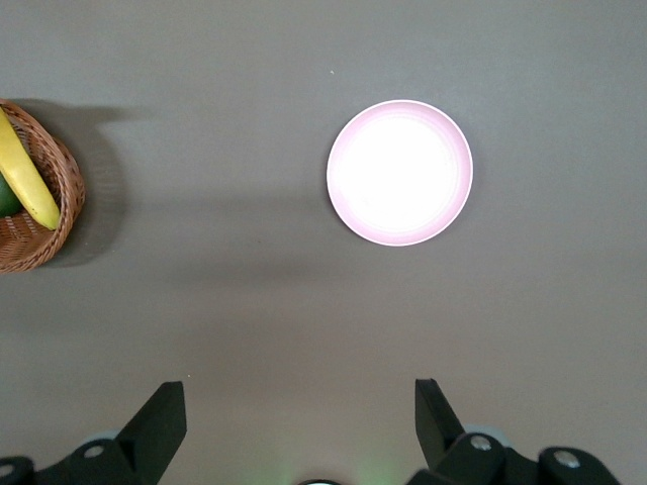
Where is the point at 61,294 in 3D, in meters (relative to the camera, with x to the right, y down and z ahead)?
(-0.433, 0.083, 0.633)

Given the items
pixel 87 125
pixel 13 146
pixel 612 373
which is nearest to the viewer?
pixel 13 146

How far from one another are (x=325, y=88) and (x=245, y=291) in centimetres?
32.2

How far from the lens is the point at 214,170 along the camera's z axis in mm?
568

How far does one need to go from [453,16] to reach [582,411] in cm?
63.0

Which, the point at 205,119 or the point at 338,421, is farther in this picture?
the point at 338,421

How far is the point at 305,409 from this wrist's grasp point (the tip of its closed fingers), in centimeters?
54.0

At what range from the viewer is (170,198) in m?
0.583

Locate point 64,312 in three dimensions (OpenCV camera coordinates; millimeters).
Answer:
(-433, 114, 641)

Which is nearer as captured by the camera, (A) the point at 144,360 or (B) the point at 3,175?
(B) the point at 3,175

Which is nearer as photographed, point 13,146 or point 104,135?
point 13,146

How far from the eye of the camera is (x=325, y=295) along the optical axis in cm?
60.4

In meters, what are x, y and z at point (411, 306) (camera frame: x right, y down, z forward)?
(0.132, 0.096, 0.599)

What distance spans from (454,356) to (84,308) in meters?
0.604

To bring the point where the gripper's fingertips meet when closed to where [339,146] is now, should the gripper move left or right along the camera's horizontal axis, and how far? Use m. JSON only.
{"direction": "right", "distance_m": 0.029}

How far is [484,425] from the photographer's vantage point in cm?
64.3

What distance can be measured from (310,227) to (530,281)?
13.21 inches

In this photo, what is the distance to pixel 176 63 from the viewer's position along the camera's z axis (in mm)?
535

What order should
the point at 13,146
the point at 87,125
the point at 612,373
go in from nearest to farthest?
the point at 13,146 < the point at 87,125 < the point at 612,373

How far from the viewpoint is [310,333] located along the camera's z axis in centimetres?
62.2

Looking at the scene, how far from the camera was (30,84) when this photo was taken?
0.554 metres

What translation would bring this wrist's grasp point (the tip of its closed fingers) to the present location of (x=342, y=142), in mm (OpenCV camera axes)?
(33, -197, 368)

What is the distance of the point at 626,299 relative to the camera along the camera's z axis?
575 millimetres

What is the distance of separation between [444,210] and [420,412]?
0.441m

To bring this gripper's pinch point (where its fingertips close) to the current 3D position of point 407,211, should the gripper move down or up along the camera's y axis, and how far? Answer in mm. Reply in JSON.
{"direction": "up", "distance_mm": 106}

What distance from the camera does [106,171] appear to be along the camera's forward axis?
1.898 ft

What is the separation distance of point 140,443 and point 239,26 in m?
0.538
